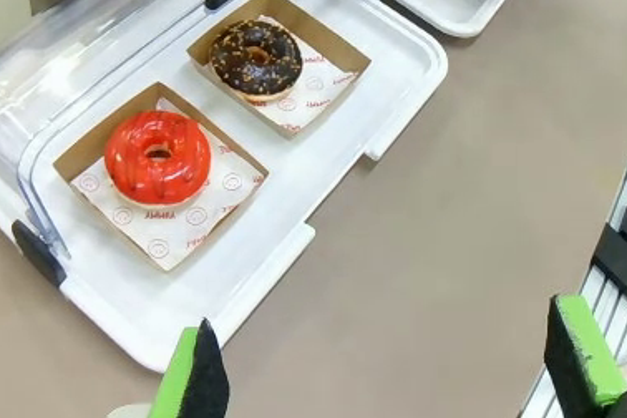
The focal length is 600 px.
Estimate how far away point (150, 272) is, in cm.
47.5
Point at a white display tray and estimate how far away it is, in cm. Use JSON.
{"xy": [140, 304], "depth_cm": 45.9}
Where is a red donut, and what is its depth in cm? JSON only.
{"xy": [158, 155], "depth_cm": 51.2}
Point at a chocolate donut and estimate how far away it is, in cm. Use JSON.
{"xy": [254, 57], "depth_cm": 59.2}
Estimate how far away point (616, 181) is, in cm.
65.9
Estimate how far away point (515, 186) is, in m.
0.620
